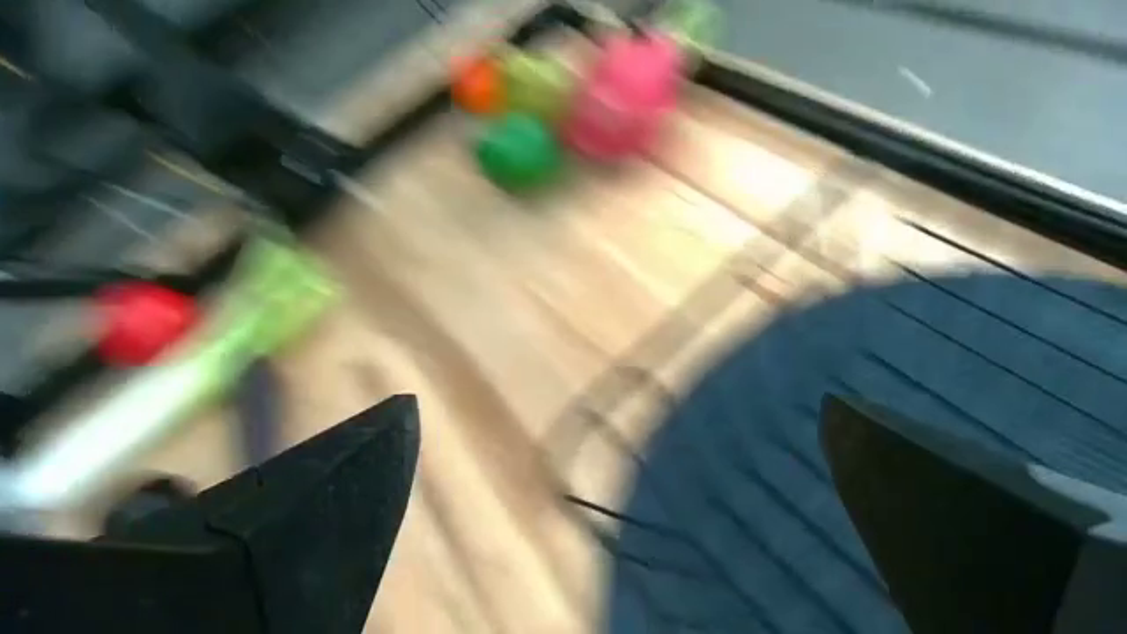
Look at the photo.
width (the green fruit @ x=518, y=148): 6.8 centimeters
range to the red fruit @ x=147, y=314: 51.8 centimeters
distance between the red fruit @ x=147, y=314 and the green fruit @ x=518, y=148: 37.5 centimeters
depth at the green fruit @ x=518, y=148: 48.7 centimeters
